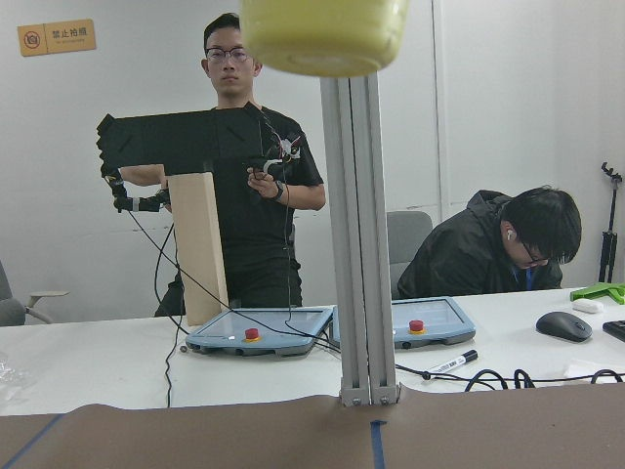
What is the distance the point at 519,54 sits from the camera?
227.7 centimetres

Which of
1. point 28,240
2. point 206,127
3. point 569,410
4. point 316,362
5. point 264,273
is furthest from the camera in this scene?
point 28,240

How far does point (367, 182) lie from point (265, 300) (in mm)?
988

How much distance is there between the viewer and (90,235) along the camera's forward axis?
250.7cm

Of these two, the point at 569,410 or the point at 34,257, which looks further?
the point at 34,257

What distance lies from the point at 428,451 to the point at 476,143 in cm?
216.6

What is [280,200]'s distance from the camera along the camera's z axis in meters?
1.460

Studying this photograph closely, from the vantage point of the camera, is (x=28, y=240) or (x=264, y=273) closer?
(x=264, y=273)

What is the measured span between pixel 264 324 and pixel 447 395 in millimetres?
584

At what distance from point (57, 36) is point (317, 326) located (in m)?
2.190

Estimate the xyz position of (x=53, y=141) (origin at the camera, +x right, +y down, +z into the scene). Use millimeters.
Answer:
(-1383, -511, 2414)

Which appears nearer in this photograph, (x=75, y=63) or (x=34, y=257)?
(x=75, y=63)

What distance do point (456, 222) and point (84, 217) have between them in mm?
1995

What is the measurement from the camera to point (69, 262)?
100.05 inches

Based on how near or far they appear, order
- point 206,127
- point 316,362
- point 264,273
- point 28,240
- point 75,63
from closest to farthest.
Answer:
point 316,362 → point 206,127 → point 264,273 → point 75,63 → point 28,240

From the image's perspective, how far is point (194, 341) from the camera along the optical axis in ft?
3.299

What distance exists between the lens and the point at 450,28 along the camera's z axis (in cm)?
227.0

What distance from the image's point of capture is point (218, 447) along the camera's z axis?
49.0 cm

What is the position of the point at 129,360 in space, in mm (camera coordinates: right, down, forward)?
(-410, 274, 1014)

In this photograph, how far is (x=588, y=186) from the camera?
7.773ft

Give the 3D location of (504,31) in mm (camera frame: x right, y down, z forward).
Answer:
(955, -1025, 2261)

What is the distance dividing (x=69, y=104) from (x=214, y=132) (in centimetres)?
167.5

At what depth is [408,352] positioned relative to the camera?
0.921 metres
